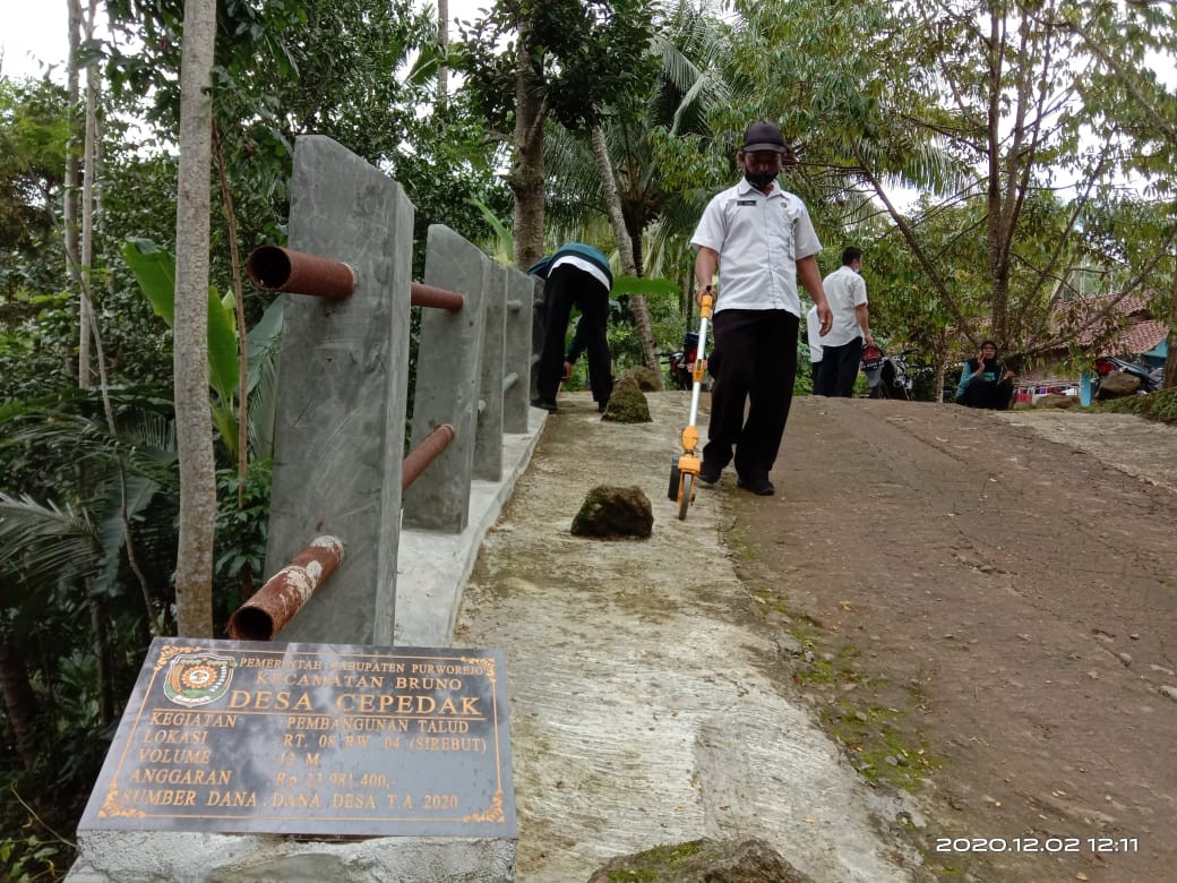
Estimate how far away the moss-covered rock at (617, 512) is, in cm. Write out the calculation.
Opposite edges: (572, 520), (653, 523)
Physical size ≈ 32.9 cm
Apparent size = sqrt((653 - 572)^2 + (523 - 520)^2) = 81 px
Focal length ≈ 1040 px
Distance from the camera = focal length * physical size / apparent size = 1040 * 32.9 / 81 = 422.4 cm
